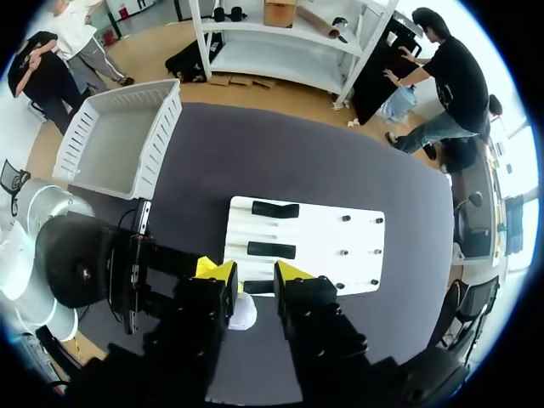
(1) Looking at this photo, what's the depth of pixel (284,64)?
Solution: Relative to the camera, pixel (284,64) sits at a depth of 45.1 inches.
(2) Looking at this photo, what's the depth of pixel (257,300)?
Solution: Relative to the camera, pixel (257,300) sits at a depth of 10.1 inches.
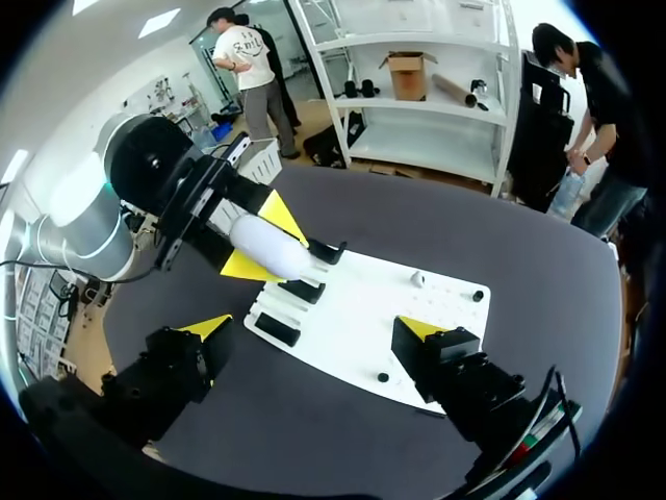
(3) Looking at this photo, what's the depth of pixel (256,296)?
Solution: Relative to the camera, pixel (256,296) sits at a depth of 12.2 inches.
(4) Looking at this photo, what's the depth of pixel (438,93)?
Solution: Relative to the camera, pixel (438,93) sits at a depth of 37.7 inches.
